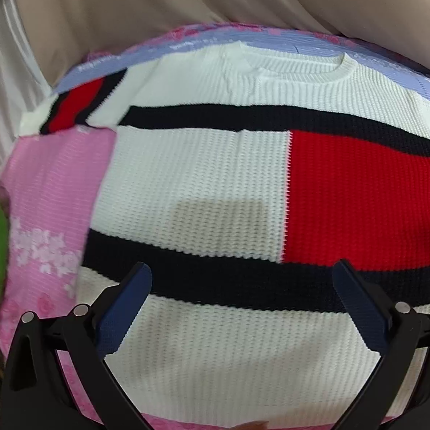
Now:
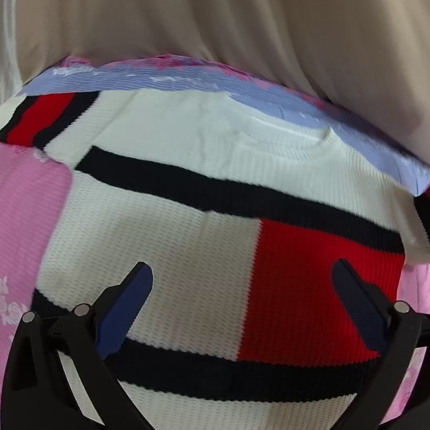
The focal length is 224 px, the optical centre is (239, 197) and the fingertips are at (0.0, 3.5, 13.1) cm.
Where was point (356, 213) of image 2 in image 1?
[383, 122]
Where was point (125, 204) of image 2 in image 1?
[166, 139]
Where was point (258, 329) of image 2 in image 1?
[300, 228]
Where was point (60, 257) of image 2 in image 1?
[112, 194]
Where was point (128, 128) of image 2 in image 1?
[159, 86]
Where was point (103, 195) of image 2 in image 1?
[146, 138]
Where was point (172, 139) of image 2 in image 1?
[200, 85]
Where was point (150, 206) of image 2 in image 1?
[189, 136]
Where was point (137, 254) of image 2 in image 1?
[180, 174]
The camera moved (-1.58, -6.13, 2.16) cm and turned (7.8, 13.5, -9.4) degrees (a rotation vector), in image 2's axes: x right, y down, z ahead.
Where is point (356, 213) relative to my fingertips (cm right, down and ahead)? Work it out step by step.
Same point in image 1: (383, 122)
Lens distortion: too large to triangulate
Depth by eye ≈ 28.7 cm
Right of the camera ≈ 16.6 cm
Down from the camera ≈ 2.4 cm
Offset = (right, down, depth) - fingertips = (16.6, 2.4, 28.7) - (0.0, 3.5, 13.1) = (16.6, -1.1, 15.6) cm
Between the fingers? no
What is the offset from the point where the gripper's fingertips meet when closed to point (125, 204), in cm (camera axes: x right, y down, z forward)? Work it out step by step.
Same point in image 1: (166, 139)
Lens distortion: too large to triangulate
Depth by eye ≈ 21.2 cm
Right of the camera ≈ -11.9 cm
Down from the camera ≈ 0.7 cm
Offset = (right, down, depth) - fingertips = (-11.9, 0.7, 21.2) - (0.0, 3.5, 13.1) = (-11.9, -2.8, 8.1) cm
Between the fingers? no
